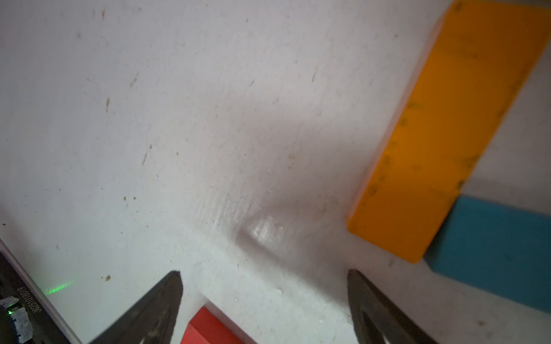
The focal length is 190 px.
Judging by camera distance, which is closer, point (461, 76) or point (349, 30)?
point (461, 76)

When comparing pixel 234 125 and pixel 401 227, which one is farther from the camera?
pixel 234 125

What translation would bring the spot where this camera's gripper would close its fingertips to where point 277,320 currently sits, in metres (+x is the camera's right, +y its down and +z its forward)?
(0.004, 0.034, 0.022)

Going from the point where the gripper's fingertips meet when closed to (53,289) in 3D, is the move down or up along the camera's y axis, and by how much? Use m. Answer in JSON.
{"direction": "down", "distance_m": 0.073}

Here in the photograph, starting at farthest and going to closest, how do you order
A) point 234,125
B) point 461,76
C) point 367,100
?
point 234,125, point 367,100, point 461,76

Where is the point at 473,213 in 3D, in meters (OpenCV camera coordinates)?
(0.075, 0.014, 0.070)

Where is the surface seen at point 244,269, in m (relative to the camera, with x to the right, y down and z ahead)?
(-0.016, 0.058, 0.123)

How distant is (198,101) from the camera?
4.81 inches

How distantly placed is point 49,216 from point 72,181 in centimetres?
6.3

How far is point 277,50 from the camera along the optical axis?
10.2 cm

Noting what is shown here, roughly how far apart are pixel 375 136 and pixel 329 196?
3.5cm

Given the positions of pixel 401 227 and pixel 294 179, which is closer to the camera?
pixel 401 227

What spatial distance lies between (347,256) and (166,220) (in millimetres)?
123

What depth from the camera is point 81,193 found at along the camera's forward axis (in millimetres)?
177

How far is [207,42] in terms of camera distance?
11.7 centimetres

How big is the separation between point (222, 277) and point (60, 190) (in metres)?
0.191

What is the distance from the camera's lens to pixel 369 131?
0.298 feet

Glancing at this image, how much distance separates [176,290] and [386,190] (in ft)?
0.326

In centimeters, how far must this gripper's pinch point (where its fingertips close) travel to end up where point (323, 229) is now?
3.7

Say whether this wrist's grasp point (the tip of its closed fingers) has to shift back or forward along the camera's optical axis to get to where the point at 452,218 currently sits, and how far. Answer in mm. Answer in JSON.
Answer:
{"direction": "back", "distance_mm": 23}

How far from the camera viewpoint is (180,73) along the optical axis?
4.95 inches

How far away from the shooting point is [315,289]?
0.352 ft

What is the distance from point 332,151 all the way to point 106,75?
181 mm

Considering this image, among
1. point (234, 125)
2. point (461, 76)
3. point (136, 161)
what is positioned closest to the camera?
point (461, 76)

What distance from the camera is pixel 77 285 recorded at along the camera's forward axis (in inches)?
7.68

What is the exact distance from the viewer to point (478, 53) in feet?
0.217

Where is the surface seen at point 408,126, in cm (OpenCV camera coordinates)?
(5.4, -1.6, 7.4)
